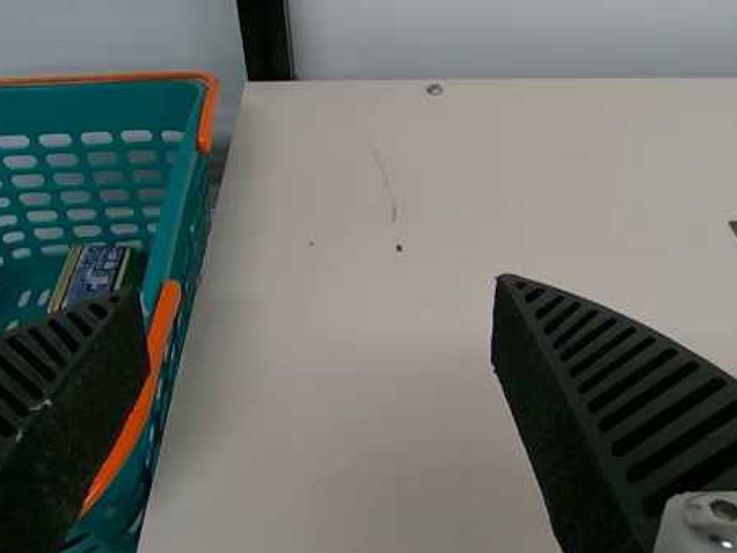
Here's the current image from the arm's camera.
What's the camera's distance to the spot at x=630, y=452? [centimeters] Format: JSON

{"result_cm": 8.4}

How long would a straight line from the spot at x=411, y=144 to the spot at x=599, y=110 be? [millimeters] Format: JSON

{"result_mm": 175}

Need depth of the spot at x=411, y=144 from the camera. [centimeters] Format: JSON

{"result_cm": 51.9}

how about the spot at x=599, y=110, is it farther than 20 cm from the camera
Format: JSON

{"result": true}

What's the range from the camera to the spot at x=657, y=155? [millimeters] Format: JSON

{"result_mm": 508}

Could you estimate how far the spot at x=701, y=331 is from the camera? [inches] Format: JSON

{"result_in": 15.1}

